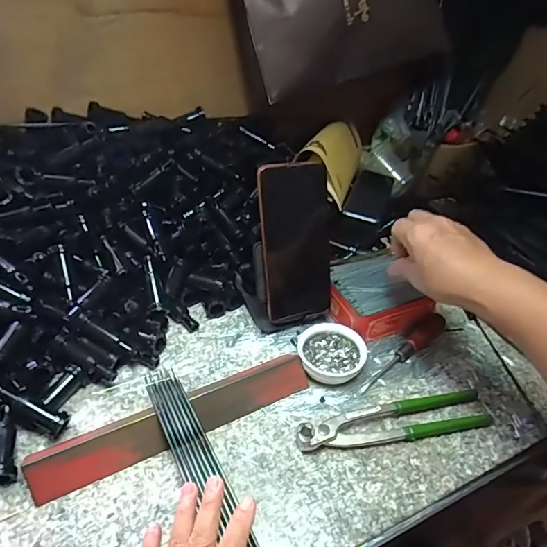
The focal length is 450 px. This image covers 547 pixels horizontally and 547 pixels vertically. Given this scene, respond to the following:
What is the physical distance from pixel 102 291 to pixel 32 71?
1.017 ft

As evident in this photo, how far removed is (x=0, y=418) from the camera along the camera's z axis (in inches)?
15.78

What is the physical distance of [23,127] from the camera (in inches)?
24.47

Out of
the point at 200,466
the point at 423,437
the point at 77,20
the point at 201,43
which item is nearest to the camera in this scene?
the point at 200,466

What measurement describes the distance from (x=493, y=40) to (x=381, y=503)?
80.6cm

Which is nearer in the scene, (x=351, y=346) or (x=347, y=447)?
(x=347, y=447)

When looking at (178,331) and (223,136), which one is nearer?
(178,331)

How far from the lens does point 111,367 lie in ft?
1.493

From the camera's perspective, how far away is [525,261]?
60.8 centimetres

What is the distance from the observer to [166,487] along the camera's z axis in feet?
1.241

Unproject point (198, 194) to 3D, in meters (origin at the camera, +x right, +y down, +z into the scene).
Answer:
(-0.096, -0.099, 0.610)

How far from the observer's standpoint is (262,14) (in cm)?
58.8

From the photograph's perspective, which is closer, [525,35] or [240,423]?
[240,423]

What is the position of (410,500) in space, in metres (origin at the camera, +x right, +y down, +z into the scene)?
(0.121, 0.202, 0.374)

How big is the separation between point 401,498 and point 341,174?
0.459m

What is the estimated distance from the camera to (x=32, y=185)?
0.554 m

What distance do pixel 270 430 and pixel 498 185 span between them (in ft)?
1.821

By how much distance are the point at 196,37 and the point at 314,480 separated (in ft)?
1.927

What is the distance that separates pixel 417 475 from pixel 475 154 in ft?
1.849

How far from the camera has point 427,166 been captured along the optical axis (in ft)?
2.606

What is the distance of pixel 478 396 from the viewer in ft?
1.548

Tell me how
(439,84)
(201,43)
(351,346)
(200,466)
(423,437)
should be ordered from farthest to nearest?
(439,84) → (201,43) → (351,346) → (423,437) → (200,466)

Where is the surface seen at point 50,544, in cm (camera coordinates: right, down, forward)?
(-17.2, 21.1, 33.9)
